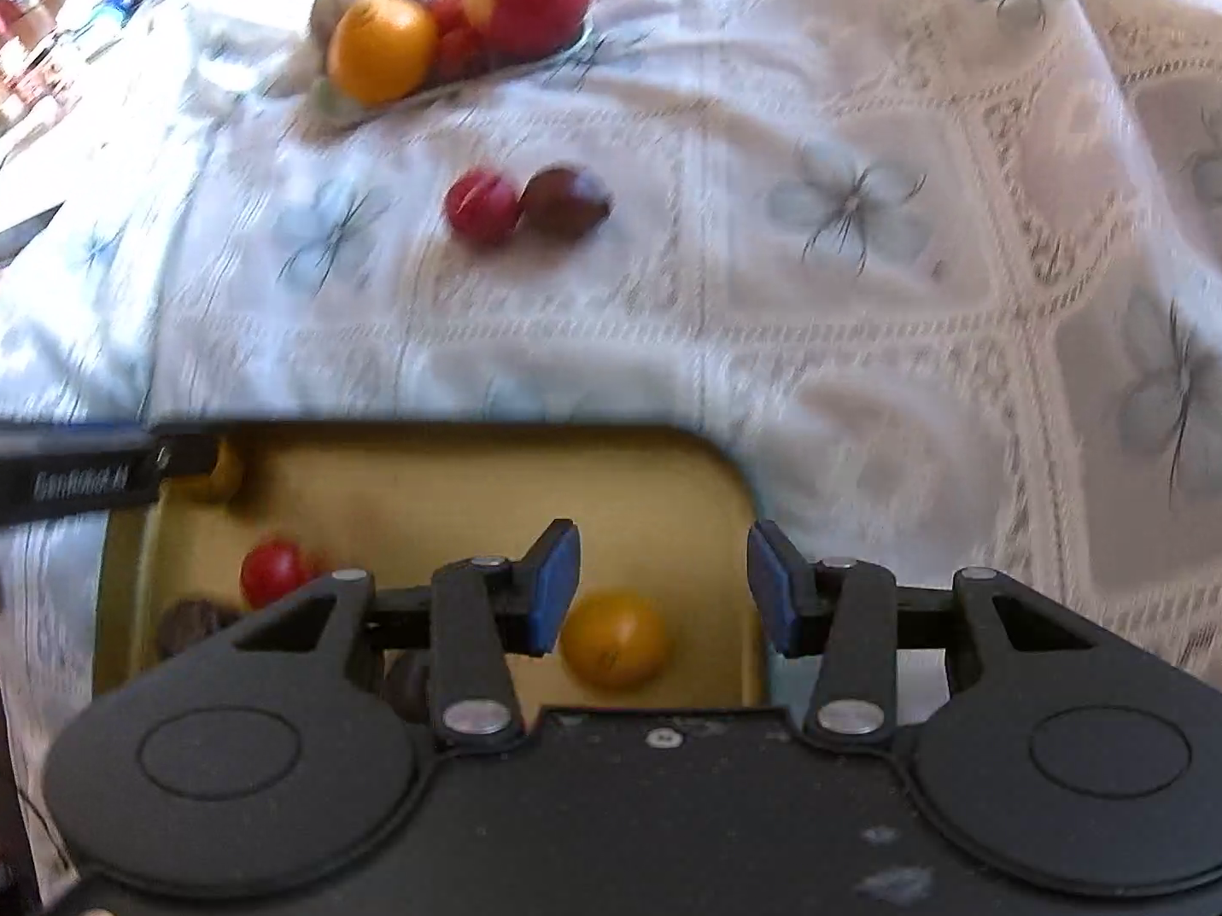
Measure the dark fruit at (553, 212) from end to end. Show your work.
True size ≈ 3.5 cm
Opposite edges: (534, 232), (589, 177)
Size in the image = √((589 − 534)² + (232 − 177)²) = 78 px
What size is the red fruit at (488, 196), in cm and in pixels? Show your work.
True size ≈ 3.6 cm
Opposite edges: (463, 241), (502, 173)
Size in the image = √((502 − 463)² + (241 − 173)²) = 78 px
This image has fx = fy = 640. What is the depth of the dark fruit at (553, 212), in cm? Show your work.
Depth = focal length × true size / size in the image = 640 × 3.5 / 78 = 28.7 cm
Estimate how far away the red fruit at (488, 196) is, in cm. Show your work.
Depth = focal length × true size / size in the image = 640 × 3.6 / 78 = 29.5 cm
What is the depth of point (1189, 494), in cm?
14.4
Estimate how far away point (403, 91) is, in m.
0.339
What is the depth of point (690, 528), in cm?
24.3
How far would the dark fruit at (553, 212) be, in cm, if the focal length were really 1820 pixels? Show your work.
Depth = focal length × true size / size in the image = 1820 × 3.5 / 78 = 81.7 cm
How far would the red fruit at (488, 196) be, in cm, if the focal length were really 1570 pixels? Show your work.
Depth = focal length × true size / size in the image = 1570 × 3.6 / 78 = 72.5 cm
